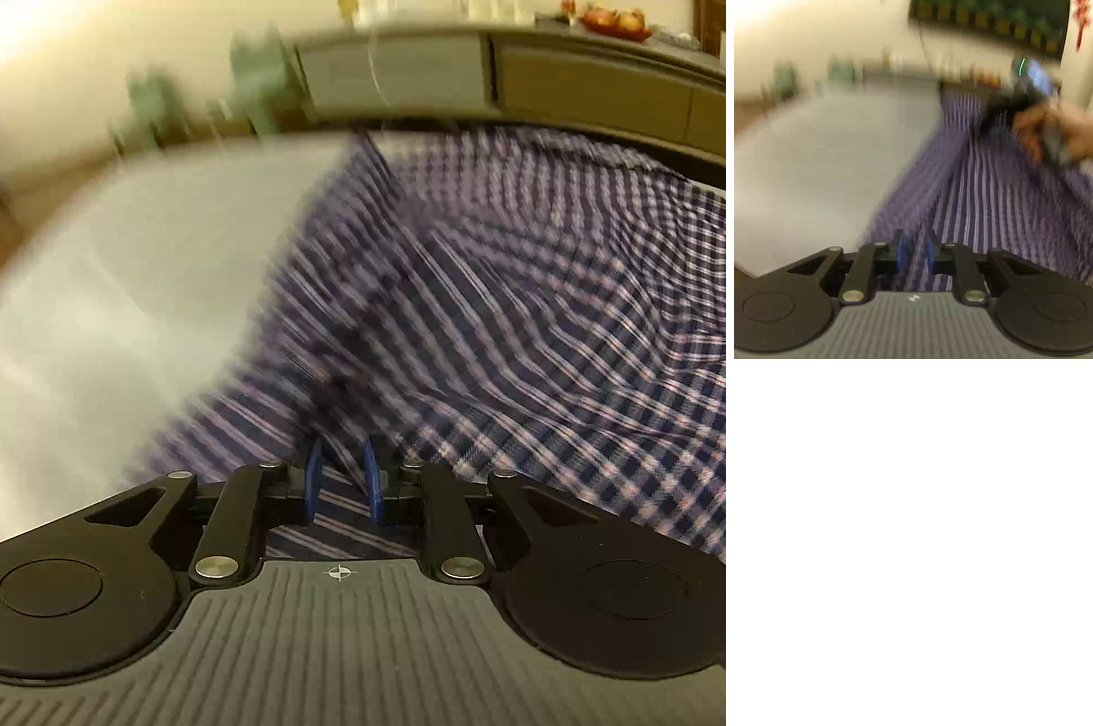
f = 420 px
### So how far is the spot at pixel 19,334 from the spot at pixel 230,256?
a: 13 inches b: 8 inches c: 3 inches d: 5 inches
b

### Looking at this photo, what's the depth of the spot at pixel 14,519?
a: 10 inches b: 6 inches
b

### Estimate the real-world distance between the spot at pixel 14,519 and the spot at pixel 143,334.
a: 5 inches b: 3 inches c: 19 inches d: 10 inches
a

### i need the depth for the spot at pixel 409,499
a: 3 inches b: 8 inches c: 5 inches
a

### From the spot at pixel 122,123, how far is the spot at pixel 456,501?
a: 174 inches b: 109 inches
b

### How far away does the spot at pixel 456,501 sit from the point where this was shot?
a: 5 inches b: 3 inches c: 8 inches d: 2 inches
b

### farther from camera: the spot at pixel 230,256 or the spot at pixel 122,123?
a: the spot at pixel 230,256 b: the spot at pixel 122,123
b

